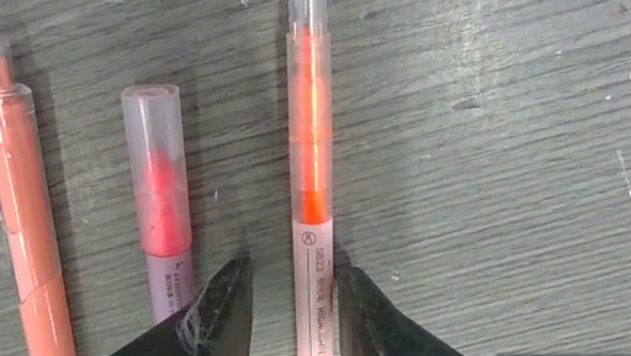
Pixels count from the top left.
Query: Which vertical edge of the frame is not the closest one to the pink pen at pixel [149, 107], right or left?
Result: Right
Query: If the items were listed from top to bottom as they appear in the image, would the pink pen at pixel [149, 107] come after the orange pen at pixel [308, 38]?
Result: Yes
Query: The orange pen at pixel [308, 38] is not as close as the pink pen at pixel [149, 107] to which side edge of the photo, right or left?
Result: Left
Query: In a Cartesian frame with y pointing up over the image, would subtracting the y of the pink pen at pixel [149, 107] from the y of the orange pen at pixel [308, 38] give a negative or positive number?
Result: Positive
